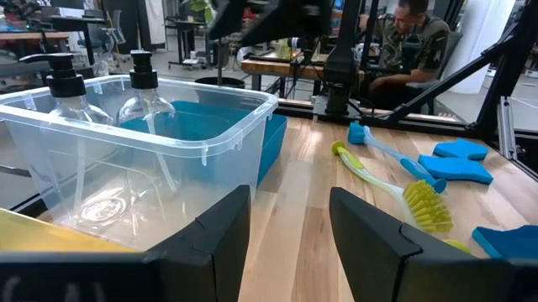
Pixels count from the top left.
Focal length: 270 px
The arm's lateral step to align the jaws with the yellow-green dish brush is 18.3 centimetres right.
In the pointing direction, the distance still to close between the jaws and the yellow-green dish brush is 19.6 centimetres.
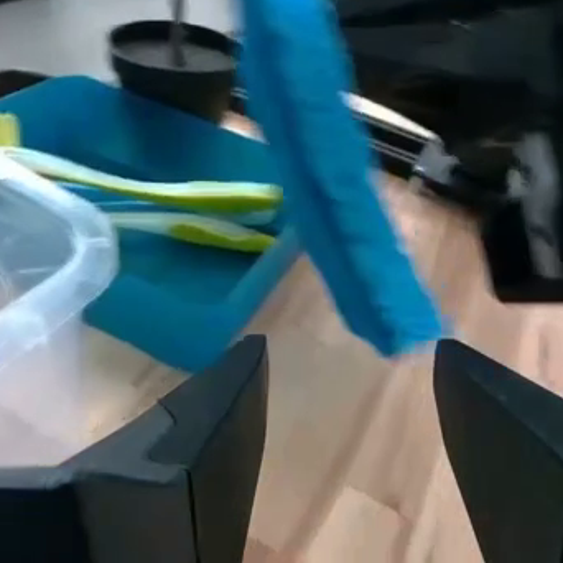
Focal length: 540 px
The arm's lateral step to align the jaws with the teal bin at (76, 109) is 21.9 centimetres left.
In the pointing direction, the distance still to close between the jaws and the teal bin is 38.8 centimetres.
